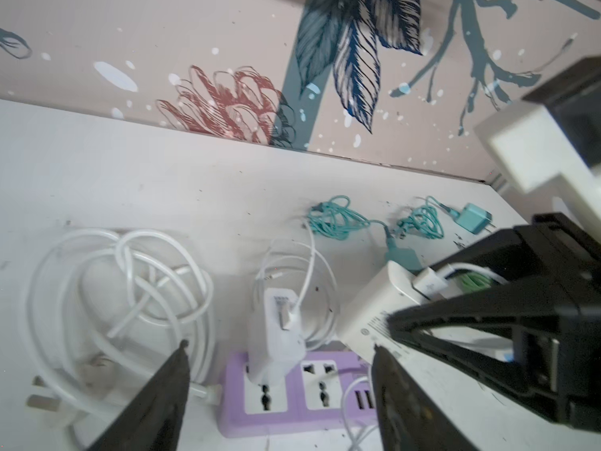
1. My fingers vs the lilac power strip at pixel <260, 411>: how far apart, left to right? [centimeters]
1.3 centimetres to the left
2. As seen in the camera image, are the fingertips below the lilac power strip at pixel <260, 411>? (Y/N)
N
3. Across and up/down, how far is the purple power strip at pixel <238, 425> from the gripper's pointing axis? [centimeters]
2.8 centimetres to the left; 12.9 centimetres down
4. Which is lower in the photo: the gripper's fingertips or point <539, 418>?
point <539, 418>
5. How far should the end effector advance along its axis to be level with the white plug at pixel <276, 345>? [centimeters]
6.2 centimetres
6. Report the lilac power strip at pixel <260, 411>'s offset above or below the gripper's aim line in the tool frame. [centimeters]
13.1 centimetres down
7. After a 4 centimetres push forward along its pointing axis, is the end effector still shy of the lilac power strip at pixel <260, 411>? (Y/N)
Y
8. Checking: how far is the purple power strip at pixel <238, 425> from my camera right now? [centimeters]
19.1 centimetres
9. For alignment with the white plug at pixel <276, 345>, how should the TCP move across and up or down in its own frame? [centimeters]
0.1 centimetres to the left; 7.5 centimetres down
